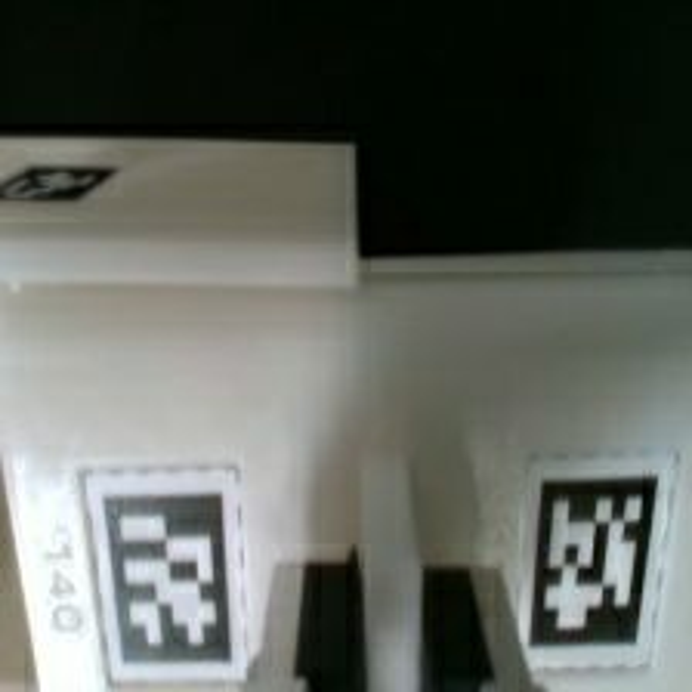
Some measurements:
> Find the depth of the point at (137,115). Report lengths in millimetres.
126 mm
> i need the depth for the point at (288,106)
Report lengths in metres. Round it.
0.12 m
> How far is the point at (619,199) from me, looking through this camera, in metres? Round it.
0.13 m
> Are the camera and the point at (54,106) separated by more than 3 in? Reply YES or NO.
YES
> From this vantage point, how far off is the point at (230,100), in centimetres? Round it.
12 cm
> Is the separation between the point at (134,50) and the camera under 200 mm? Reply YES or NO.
YES
